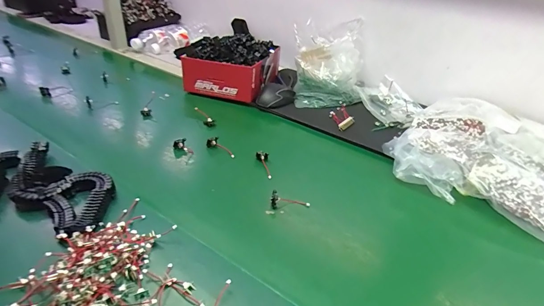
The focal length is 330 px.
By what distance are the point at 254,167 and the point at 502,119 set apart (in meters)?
0.498

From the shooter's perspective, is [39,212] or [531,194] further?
[531,194]

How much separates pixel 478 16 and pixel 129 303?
874mm

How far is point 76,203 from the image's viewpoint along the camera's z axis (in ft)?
1.629

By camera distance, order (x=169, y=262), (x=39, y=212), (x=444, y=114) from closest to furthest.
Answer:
(x=169, y=262), (x=39, y=212), (x=444, y=114)

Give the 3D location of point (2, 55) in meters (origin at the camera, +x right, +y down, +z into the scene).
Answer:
(-0.877, -0.315, 1.076)

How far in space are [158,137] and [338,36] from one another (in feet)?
1.895

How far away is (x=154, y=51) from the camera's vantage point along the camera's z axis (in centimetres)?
109.0

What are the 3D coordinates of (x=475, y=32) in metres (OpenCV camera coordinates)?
(0.472, -0.278, 0.767)

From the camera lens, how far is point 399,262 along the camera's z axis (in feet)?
2.034

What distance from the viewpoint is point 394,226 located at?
0.623 m

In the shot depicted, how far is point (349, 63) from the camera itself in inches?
34.32

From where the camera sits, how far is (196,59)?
2.626 feet

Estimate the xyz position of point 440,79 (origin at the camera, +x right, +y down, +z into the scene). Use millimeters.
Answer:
(429, -186, 842)

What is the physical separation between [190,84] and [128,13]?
51.0 cm

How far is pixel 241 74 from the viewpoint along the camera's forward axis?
79.6 cm

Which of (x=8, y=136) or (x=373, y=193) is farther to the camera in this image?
(x=8, y=136)

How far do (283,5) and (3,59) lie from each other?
0.973 m

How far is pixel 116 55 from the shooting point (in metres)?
1.053

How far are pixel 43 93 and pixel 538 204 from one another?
1024 mm

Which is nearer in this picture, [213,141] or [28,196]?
[28,196]

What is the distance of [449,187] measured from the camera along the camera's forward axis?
58.3 centimetres

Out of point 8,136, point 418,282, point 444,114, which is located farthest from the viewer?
point 8,136
